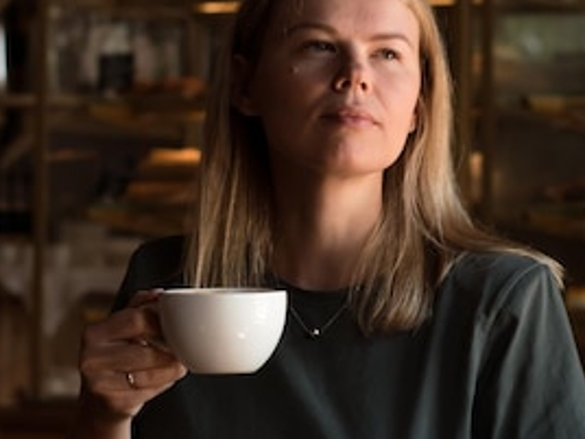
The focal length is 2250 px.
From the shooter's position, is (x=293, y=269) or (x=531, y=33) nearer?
(x=293, y=269)

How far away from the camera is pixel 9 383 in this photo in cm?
772

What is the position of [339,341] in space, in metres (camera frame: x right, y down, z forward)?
(0.05, 0.13, 2.41)

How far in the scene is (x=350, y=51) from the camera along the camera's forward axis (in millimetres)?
2436

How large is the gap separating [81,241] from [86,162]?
0.70ft

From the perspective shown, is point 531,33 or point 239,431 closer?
point 239,431

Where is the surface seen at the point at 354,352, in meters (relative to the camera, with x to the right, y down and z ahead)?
(0.07, 0.14, 2.40)

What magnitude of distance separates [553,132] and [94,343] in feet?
12.0

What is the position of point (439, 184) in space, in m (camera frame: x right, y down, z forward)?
(0.16, -0.04, 2.52)

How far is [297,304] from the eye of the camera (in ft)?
8.04

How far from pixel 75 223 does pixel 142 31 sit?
0.55 metres

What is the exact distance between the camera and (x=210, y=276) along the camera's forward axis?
2.52 meters

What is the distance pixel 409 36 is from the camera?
247 centimetres

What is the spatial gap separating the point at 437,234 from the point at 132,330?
0.54 meters

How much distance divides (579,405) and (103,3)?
3.83 m

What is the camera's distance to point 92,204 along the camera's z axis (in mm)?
6045

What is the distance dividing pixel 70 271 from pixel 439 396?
3.77m

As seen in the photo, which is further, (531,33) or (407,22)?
(531,33)

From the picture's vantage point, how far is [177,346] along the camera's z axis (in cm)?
190

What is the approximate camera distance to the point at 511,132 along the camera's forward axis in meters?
5.65

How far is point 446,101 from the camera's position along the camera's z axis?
2.55 m
